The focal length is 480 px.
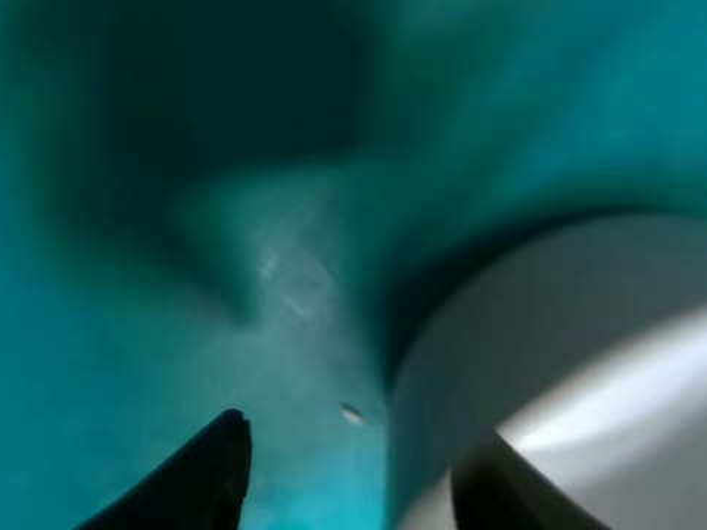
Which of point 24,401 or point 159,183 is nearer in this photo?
point 159,183

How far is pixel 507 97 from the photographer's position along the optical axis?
0.092 meters

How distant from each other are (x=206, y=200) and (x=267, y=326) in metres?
0.033

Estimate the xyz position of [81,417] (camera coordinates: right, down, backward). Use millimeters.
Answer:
(-70, 39, -122)

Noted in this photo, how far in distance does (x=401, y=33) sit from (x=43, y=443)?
0.133 meters

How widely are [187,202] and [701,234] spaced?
4.57 inches

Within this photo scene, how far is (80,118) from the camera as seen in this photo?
0.086 m

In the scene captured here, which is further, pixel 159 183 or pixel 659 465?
pixel 659 465

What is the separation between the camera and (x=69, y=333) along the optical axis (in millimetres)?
109

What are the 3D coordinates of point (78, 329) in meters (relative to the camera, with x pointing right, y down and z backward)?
(-0.063, 0.015, -0.108)

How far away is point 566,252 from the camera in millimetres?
107

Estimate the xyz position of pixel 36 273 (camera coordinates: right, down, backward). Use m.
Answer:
(-0.067, 0.002, -0.100)

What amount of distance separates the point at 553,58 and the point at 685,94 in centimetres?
3.1

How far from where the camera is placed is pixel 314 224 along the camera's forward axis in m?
0.101

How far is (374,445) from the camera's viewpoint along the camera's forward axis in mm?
139

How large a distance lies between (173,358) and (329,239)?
49 mm

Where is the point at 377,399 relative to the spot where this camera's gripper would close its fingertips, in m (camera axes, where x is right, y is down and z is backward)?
(0.008, 0.003, -0.035)

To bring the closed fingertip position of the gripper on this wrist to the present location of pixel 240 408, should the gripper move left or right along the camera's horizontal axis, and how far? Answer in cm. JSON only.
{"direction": "left", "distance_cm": 2.9}

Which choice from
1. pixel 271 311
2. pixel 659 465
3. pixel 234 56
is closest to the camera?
pixel 234 56

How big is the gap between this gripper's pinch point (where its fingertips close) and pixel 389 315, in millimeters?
32

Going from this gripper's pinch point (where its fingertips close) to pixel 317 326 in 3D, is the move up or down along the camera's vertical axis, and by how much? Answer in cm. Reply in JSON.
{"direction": "up", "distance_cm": 1.9}

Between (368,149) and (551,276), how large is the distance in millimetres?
48

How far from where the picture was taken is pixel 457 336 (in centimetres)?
11.0

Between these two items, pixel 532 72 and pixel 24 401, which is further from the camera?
pixel 24 401

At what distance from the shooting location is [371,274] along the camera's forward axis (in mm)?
109

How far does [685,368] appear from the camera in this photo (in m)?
0.123

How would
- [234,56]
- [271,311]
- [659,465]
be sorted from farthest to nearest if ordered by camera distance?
[659,465], [271,311], [234,56]
